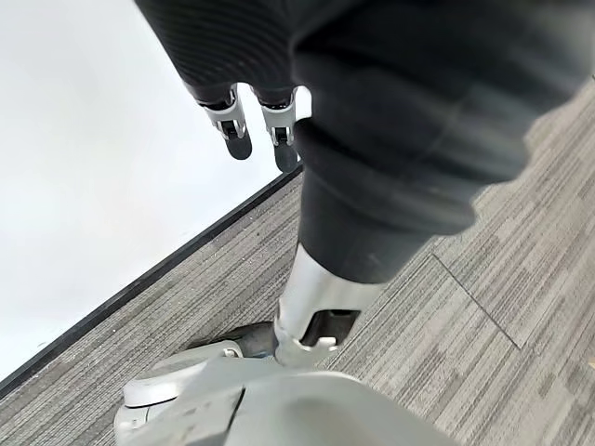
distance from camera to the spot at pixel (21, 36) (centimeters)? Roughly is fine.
about 21 centimeters
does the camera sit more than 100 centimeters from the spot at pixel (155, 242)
no
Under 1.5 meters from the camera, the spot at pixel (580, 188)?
yes
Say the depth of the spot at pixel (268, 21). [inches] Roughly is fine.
about 3 inches
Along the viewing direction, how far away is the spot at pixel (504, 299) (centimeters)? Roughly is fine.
about 68 centimeters
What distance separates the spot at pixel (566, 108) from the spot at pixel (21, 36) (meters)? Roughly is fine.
about 1.26 meters
